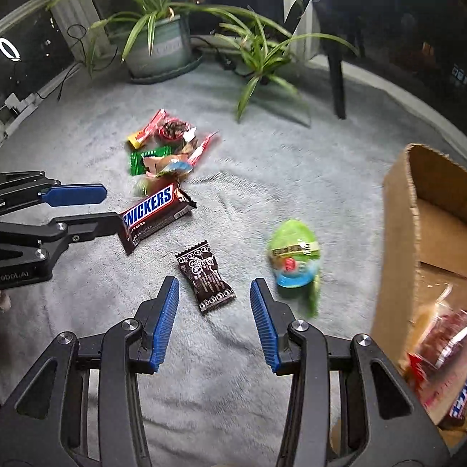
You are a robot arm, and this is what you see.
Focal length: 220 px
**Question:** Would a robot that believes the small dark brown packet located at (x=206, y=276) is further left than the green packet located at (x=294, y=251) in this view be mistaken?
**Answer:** no

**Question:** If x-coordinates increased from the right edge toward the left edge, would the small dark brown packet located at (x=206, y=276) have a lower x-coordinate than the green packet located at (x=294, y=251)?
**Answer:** no

